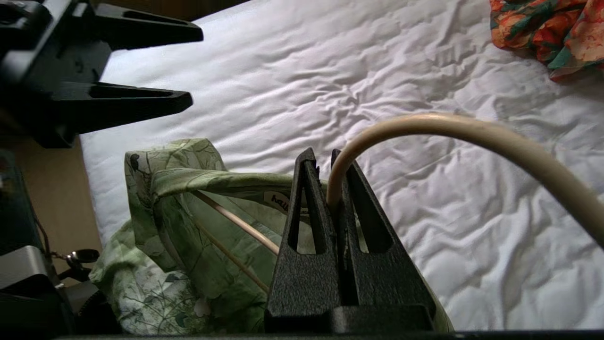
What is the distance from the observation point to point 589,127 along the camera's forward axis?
1.972ft

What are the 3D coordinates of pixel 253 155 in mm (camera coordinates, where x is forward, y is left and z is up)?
(583, 95, 31)

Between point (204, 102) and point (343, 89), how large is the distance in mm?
292

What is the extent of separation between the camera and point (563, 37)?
60.8 cm

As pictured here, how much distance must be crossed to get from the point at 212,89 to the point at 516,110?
63.6cm

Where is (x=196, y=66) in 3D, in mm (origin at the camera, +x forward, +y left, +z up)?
(660, 232, 230)

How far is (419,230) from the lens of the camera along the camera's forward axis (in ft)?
1.731

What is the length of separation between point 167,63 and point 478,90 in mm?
678

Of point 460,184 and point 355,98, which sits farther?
point 355,98

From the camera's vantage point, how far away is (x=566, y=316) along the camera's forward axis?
468 millimetres

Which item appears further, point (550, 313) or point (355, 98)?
point (355, 98)

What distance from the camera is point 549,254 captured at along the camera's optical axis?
50.5 cm

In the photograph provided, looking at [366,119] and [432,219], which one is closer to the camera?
[432,219]

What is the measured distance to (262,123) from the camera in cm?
61.0

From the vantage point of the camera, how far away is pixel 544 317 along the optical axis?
1.535ft

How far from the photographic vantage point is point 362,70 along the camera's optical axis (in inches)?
26.11

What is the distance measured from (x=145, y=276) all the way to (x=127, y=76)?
42.6 centimetres

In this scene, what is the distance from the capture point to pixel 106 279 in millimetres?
501

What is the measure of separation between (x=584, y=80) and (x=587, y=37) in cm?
10.2

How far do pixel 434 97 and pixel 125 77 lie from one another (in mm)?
663

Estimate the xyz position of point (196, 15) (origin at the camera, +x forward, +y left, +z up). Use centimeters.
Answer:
(148.2, 52.4, 76.9)
